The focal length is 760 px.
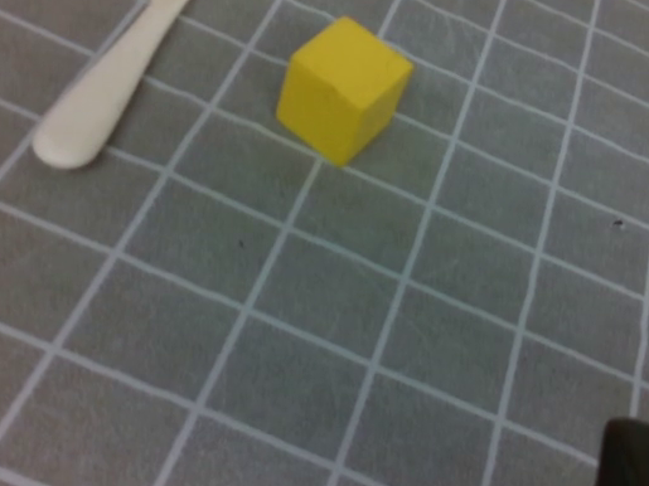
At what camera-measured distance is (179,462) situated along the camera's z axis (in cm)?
23.3

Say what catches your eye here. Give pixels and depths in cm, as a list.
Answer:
- cream-white knife (114, 66): 30.1 cm

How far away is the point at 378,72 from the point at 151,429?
0.506ft

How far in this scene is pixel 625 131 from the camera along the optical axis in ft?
1.194

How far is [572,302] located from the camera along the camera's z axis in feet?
0.988

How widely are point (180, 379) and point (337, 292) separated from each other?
0.065m

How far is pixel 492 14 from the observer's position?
1.269ft

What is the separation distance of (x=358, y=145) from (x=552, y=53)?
135 millimetres

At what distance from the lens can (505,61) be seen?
14.58 inches

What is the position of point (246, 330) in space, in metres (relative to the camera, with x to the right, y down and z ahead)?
(-0.027, 0.030, 0.262)

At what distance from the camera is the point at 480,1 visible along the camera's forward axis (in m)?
0.390

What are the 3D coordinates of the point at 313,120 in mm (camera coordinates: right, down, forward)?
(-4, -48, 302)

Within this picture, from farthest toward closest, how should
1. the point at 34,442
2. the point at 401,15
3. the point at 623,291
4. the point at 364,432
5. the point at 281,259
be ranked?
1. the point at 401,15
2. the point at 623,291
3. the point at 281,259
4. the point at 364,432
5. the point at 34,442

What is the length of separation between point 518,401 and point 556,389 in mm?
17

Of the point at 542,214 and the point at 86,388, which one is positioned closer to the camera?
the point at 86,388

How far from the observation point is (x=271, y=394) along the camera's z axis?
0.251 metres

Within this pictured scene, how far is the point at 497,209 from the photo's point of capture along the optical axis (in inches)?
12.52

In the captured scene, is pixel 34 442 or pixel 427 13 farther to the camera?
pixel 427 13
